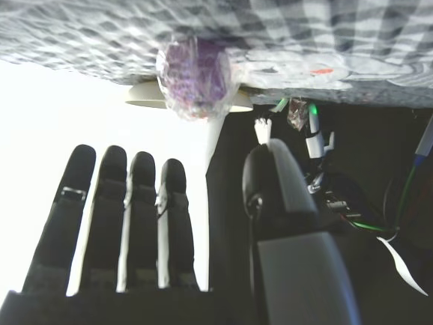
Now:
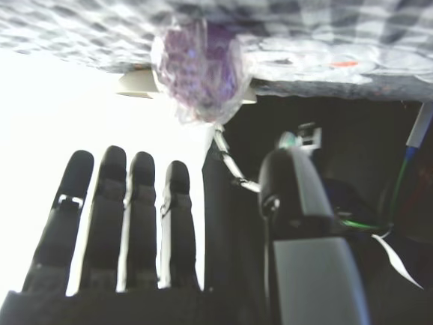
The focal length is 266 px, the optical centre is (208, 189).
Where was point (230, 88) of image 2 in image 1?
[219, 90]
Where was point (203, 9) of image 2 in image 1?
[194, 29]
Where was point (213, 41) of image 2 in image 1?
[204, 53]
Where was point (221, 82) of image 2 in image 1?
[211, 85]
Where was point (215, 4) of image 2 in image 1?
[203, 25]
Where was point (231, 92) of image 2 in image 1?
[221, 94]
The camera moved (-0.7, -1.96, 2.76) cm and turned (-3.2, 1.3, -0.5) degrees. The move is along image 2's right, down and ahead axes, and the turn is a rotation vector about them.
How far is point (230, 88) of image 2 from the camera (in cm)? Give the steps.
Same point in image 1: (219, 90)
Lens distortion: small
With the camera's turn undone = (219, 90) rotated by (3.2, -1.3, 0.5) degrees = (214, 73)
Parallax in x = 214 - 230 = -16 px
Pixels from centre = 214 - 208 = 6 px
Depth = (focal length * move right - pixels from centre * move ahead) / parallax = (266 * (-0.7) - 6 * 2.76) / (-16) = (-186.2 - 16.56) / (-16) = -202.76 / (-16) = 12.7 cm
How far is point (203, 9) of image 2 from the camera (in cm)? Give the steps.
Same point in image 1: (194, 29)
Lens distortion: too large to triangulate
Depth ≈ 9.4 cm
